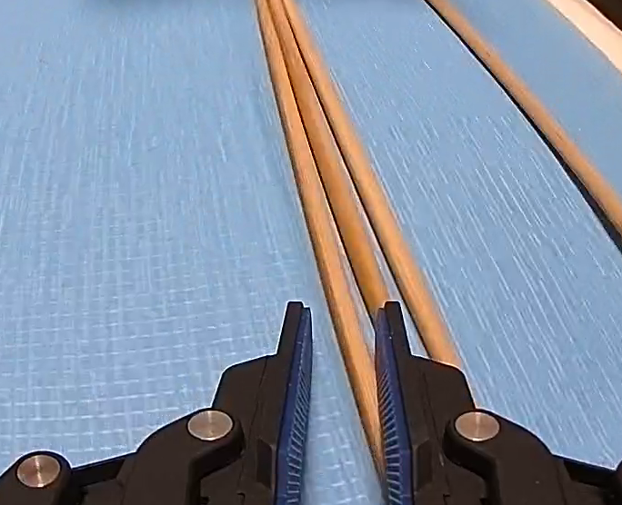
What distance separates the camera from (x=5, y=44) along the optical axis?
20.4 cm

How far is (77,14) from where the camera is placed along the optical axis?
224 mm

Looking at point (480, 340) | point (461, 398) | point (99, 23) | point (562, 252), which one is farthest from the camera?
point (99, 23)

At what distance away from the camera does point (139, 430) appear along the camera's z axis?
0.379ft

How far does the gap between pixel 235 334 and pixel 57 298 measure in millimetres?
47

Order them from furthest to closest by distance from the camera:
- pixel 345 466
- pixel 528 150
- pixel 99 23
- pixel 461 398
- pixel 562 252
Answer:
pixel 99 23
pixel 528 150
pixel 562 252
pixel 345 466
pixel 461 398

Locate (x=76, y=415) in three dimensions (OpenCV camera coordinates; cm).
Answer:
(-5.3, 3.8, 11.5)

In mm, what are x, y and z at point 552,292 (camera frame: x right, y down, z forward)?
(69, 13, 151)

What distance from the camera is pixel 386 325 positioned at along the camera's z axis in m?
0.118

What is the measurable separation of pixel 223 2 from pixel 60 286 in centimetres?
16.4

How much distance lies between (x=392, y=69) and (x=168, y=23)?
100mm

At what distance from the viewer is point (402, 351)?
4.17 inches

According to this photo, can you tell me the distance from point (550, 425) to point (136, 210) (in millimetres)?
125

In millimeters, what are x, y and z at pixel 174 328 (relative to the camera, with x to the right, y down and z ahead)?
(-33, 19, 133)

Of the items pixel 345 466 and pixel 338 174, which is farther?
pixel 338 174

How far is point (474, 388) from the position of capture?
0.427 ft

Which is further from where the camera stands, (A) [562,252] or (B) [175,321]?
(A) [562,252]

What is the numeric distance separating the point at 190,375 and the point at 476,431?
70 millimetres

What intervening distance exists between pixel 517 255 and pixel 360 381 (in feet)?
0.216

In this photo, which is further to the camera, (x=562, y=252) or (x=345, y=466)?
(x=562, y=252)

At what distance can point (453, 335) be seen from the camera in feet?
0.458

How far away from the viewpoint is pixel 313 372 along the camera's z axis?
5.11 inches

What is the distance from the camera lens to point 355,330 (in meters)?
0.135
